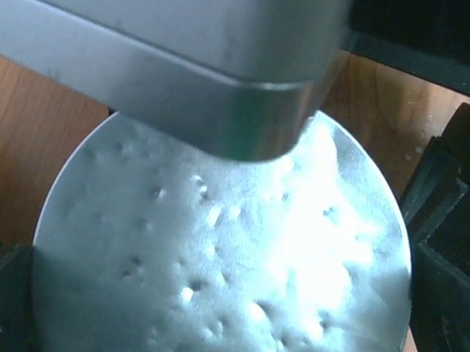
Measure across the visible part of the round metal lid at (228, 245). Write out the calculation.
True size ≈ 8.2 cm
Opposite edges: (36, 245), (408, 245)
Size in pixels = 408 - 36 = 372 px
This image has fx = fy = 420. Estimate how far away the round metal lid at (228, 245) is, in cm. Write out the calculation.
Distance = focal length × true size / size in pixels = 420 × 8.2 / 372 = 9.3 cm
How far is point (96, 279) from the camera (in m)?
0.092
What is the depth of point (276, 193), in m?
0.094
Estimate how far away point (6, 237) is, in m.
0.163
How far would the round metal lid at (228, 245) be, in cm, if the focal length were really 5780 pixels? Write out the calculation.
Distance = focal length × true size / size in pixels = 5780 × 8.2 / 372 = 127.4 cm
